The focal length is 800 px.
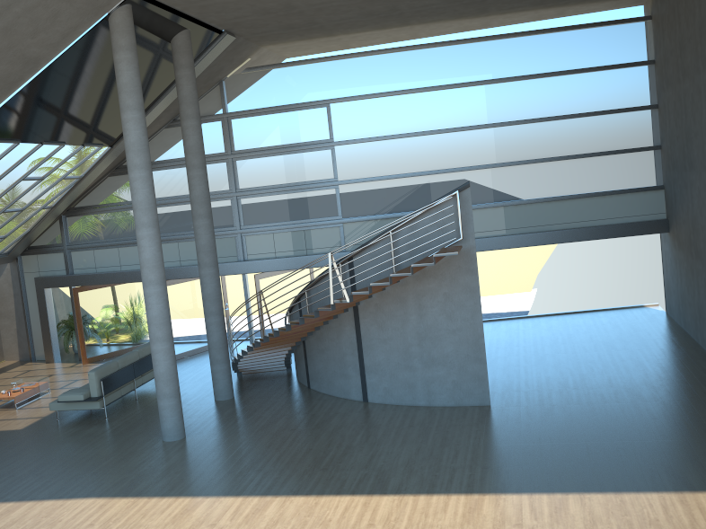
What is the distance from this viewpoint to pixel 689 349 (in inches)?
605

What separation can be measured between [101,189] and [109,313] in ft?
10.7

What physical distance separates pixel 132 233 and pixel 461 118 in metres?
8.44

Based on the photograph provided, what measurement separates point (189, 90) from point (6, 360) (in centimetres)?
1134

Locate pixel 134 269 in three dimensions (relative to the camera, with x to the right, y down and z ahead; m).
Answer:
(-5.41, 0.13, 19.48)

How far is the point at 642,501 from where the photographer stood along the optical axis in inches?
351

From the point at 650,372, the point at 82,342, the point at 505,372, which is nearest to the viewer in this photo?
the point at 650,372

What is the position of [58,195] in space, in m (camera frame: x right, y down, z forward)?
(-6.93, -1.63, 18.47)

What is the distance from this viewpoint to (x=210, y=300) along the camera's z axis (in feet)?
48.7

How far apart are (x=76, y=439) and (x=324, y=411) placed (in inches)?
167

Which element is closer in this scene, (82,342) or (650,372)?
(650,372)

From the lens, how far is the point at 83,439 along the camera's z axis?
13356 millimetres

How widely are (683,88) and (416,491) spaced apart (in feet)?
31.5

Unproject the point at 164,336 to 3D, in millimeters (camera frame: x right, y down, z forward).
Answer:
(-3009, 1149, 12635)

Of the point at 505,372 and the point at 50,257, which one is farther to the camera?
the point at 50,257

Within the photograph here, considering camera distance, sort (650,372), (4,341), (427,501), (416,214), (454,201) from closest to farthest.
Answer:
(427,501), (416,214), (454,201), (650,372), (4,341)

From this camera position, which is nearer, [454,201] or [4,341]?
[454,201]

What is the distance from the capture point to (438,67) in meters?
17.9

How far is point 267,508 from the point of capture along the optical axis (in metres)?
9.68

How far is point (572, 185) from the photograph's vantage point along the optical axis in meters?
18.1

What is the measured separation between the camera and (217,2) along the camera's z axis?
13.4 m

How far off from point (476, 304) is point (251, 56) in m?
8.71

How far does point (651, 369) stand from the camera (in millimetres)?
14241
